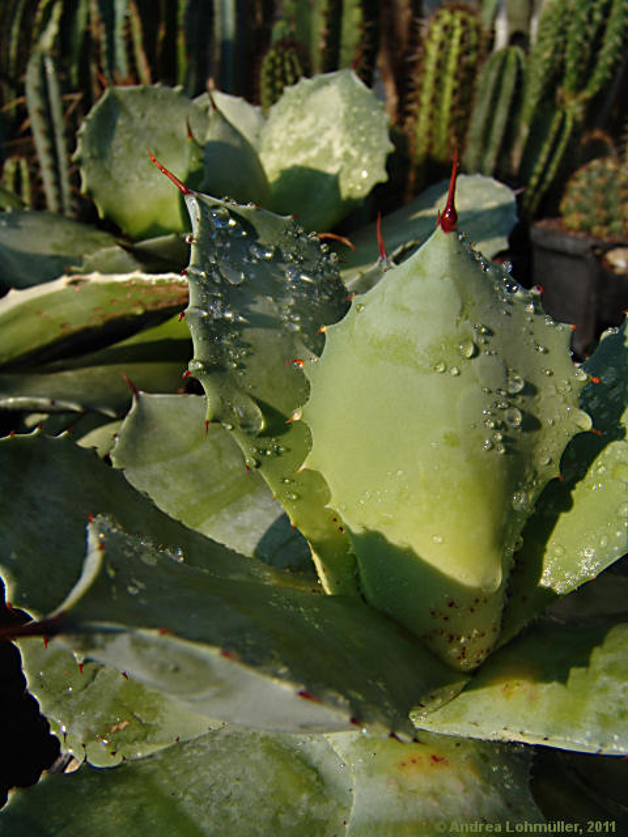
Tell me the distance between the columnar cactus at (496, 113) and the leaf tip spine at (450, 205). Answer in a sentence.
A straight line from the columnar cactus at (496, 113) to the leaf tip spine at (450, 205) would be 56.3cm long.
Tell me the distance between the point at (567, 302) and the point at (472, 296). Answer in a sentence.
A straight line from the point at (567, 302) to the point at (472, 296) would be 52.9cm long.
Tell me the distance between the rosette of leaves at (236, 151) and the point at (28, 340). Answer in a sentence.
A straight line from the rosette of leaves at (236, 151) to the point at (28, 340) would be 13.0cm long.
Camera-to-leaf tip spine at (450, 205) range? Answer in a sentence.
The distance from the camera to the leaf tip spine at (450, 205) is 36.7cm.
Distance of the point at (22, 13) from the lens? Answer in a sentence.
The point at (22, 13) lies at roughly 88.7cm from the camera.
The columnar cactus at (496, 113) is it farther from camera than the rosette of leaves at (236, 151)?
yes
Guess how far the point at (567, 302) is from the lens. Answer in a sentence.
The range from the camera to the point at (567, 302) is 87.9cm.
